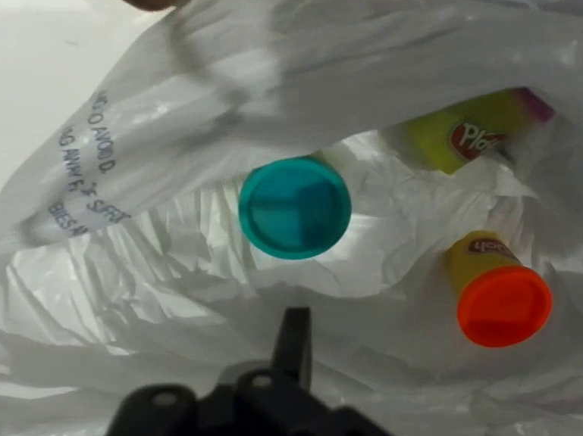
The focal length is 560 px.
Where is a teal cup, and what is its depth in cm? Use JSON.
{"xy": [296, 207], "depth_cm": 25.2}
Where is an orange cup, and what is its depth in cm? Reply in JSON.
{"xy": [497, 294], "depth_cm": 29.4}
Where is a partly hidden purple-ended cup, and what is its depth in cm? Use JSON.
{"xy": [478, 129], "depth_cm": 25.3}
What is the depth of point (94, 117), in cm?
18.5
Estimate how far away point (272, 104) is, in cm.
17.3
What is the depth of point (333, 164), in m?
0.294
